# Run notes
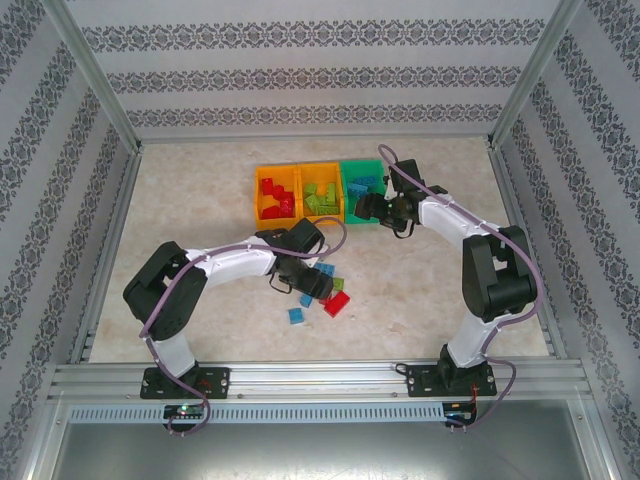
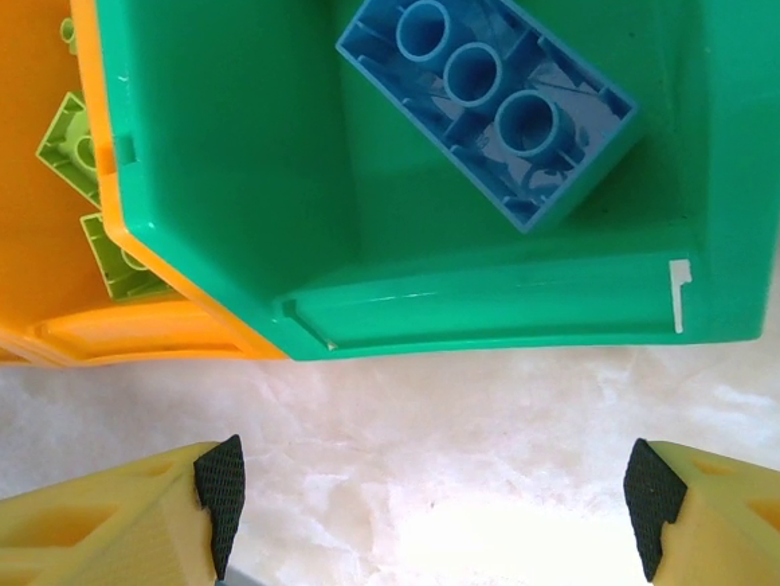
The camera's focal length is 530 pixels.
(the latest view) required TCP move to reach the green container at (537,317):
right by 2.4 centimeters; up by 1.1 centimeters; forward by 3.4 centimeters
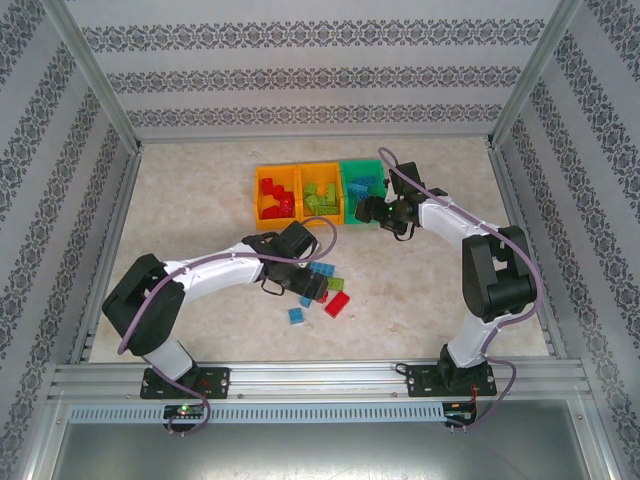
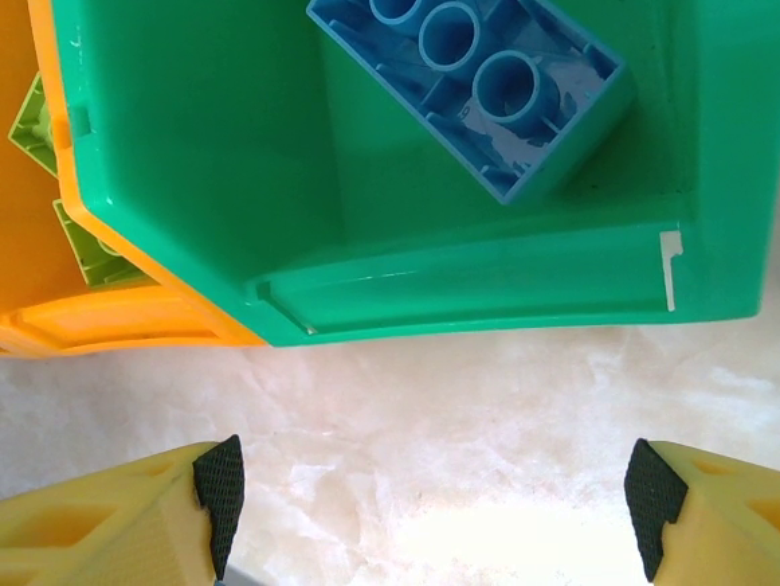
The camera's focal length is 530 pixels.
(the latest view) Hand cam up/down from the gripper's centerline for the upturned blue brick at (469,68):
up
